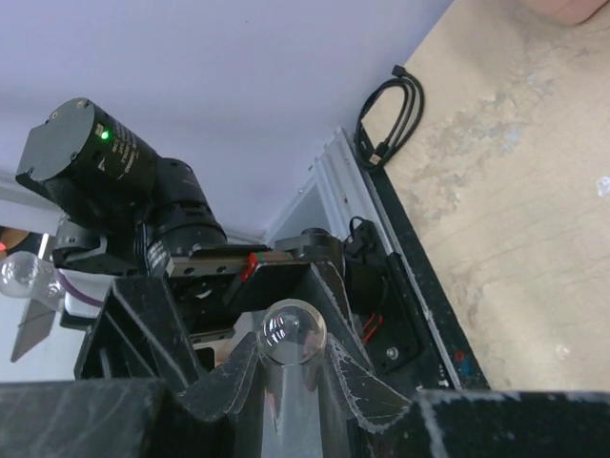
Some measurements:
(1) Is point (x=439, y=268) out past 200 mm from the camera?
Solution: yes
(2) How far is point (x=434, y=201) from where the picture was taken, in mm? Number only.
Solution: 493
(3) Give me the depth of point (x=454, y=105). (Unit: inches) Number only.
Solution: 19.7
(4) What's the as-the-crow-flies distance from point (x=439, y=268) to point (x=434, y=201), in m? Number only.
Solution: 0.082
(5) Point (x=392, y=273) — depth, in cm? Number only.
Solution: 51.1
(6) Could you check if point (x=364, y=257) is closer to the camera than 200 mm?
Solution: no
